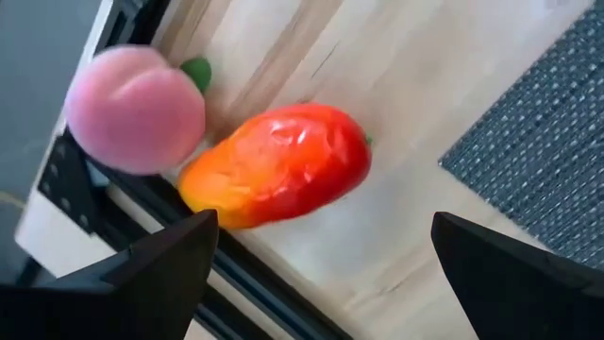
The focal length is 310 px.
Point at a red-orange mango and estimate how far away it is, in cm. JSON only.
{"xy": [278, 165], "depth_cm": 15.0}
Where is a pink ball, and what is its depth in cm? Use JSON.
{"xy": [137, 108], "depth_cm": 15.9}
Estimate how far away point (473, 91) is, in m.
0.162
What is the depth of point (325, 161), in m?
0.146
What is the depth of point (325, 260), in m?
0.214
